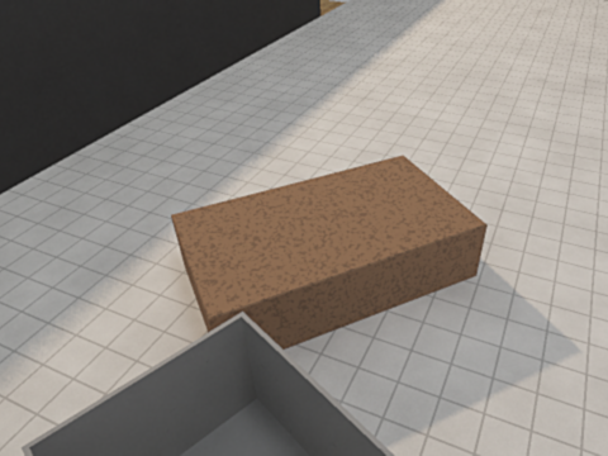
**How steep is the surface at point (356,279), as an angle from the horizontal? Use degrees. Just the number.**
90

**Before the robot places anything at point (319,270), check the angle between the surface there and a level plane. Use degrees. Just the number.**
0

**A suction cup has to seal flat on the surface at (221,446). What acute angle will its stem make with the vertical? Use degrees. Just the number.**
0

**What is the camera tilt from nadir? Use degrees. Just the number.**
53

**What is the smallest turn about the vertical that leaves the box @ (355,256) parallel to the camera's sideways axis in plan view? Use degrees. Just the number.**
23

